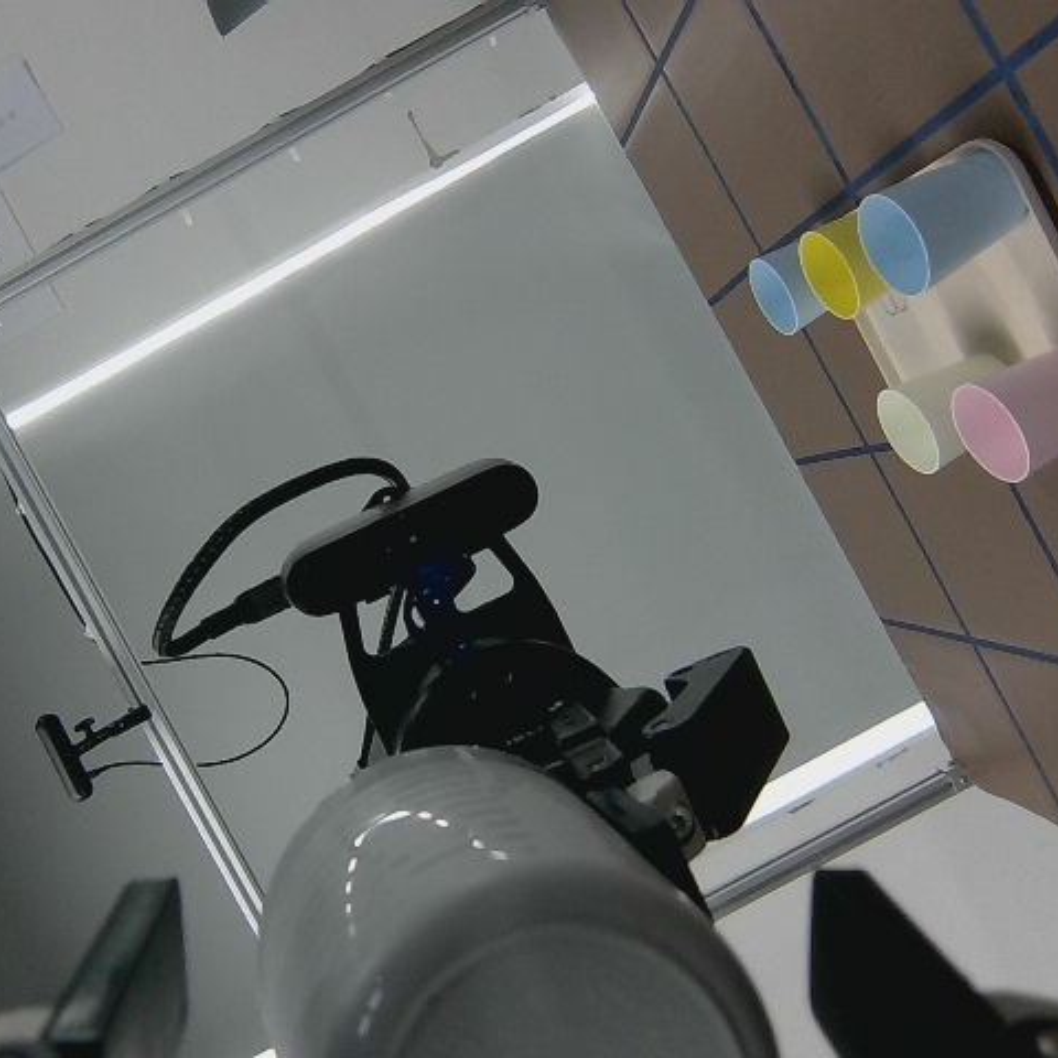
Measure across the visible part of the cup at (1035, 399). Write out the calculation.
Actual size ≈ 6.7 cm
Endpoints: (1020, 362), (1057, 454)
Size in the image = √((1057 - 1020)² + (454 - 362)²) = 99 px
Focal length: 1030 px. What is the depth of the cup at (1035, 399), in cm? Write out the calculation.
Depth = focal length × actual size / size in the image = 1030 × 6.7 / 99 = 69.7 cm
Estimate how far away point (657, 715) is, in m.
0.260
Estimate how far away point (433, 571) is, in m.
0.324
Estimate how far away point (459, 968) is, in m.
0.121
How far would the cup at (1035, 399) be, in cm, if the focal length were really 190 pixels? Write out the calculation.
Depth = focal length × actual size / size in the image = 190 × 6.7 / 99 = 12.9 cm
